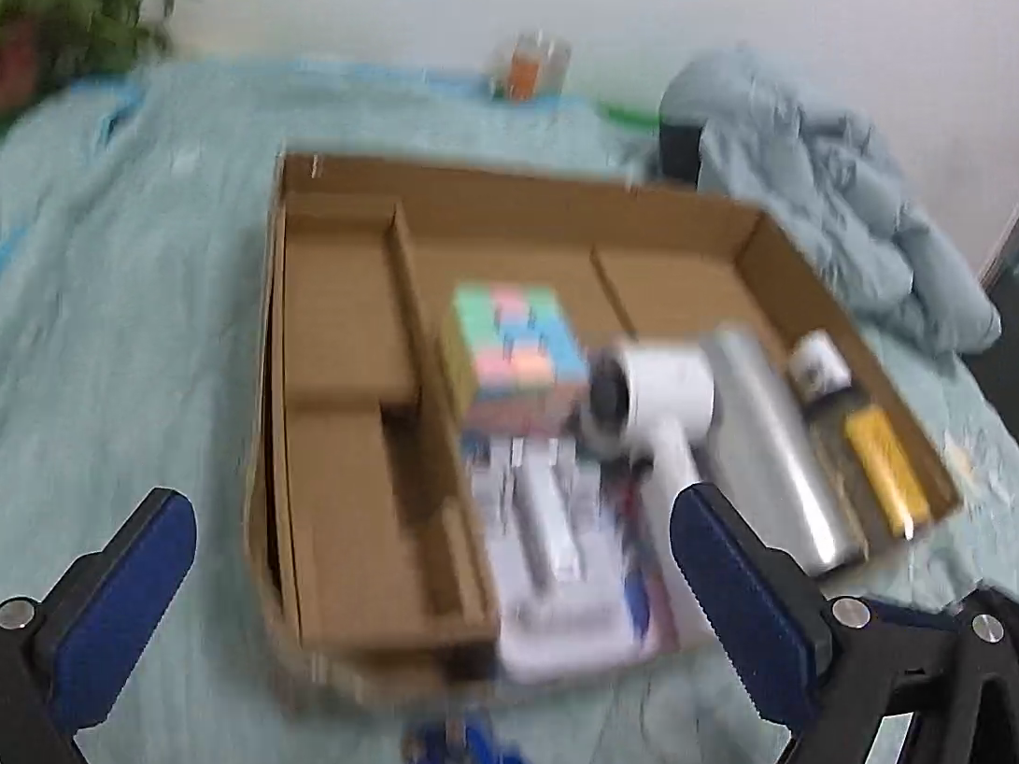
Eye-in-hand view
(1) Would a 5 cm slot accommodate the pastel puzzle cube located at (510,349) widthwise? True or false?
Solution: False
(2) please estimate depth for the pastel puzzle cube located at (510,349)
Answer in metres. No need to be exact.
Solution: 0.26 m
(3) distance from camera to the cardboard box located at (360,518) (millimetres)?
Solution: 252 mm
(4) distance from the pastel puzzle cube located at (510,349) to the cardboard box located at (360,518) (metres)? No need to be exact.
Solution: 0.10 m
